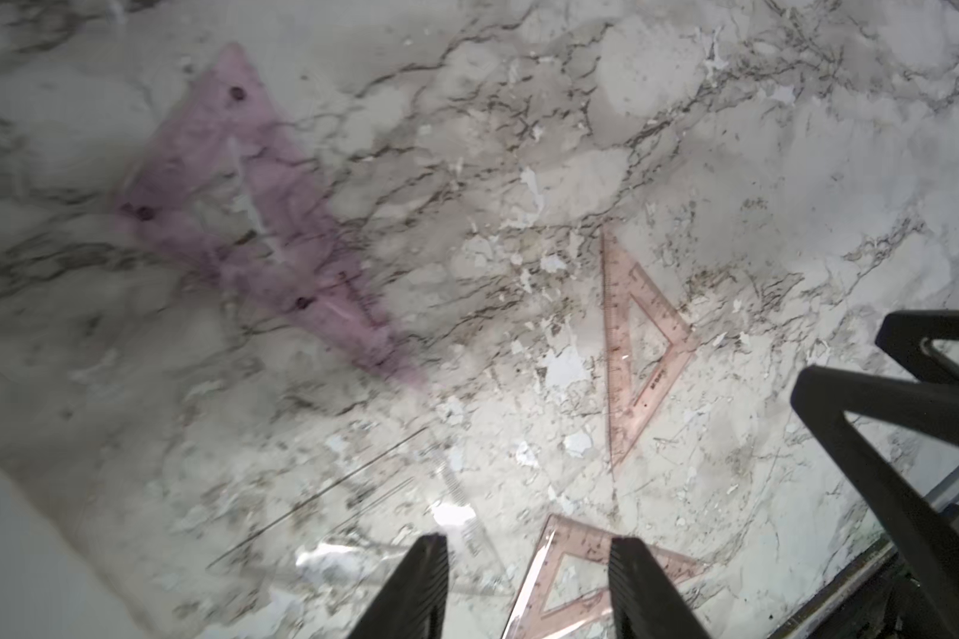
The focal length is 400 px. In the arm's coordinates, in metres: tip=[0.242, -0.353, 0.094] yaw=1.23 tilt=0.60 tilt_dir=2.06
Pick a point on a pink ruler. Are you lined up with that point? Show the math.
Pink ruler: at (306, 281)
Going straight down, the gripper lands at: (445, 448)
Error right in the image ≈ -0.051 m
Error up in the image ≈ 0.066 m
Image right, in the arm's axes = (cos(yaw), sin(yaw)) = (cos(1.23), sin(1.23)) = (0.334, 0.942)
Image up, in the arm's axes = (-sin(yaw), cos(yaw)) = (-0.942, 0.334)
Move = error right × image right + error up × image up = -0.051 × (0.334, 0.942) + 0.066 × (-0.942, 0.334) = (-0.079, -0.026) m
Target = tip + move = (0.242, -0.353) + (-0.079, -0.026) = (0.163, -0.379) m
Length of the move = √((-0.079)² + (-0.026)²) = 0.083 m
Lined up (within 0.02 m)? 0.083 ≥ 0.02, so no
